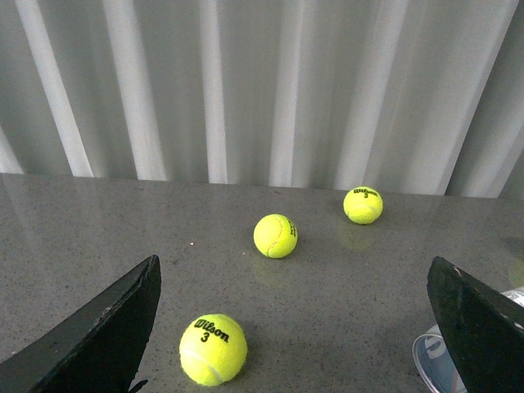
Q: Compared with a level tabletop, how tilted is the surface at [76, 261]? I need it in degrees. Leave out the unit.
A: 0
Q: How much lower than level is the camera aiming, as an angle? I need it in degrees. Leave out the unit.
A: 30
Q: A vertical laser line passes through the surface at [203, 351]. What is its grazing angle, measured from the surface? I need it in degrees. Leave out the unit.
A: 53
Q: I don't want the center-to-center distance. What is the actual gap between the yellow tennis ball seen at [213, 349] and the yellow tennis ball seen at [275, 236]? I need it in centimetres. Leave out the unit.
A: 15.4
